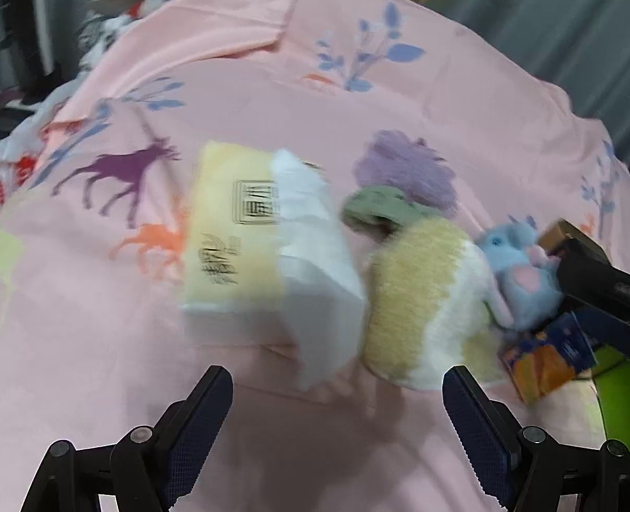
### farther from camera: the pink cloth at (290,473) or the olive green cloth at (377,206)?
the olive green cloth

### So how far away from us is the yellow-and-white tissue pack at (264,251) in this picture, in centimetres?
15.1 cm

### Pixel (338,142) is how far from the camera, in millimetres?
343 mm

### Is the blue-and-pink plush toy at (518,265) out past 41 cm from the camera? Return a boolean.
false

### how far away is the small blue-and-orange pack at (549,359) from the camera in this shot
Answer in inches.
7.8 in

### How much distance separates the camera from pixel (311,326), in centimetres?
13.5 cm

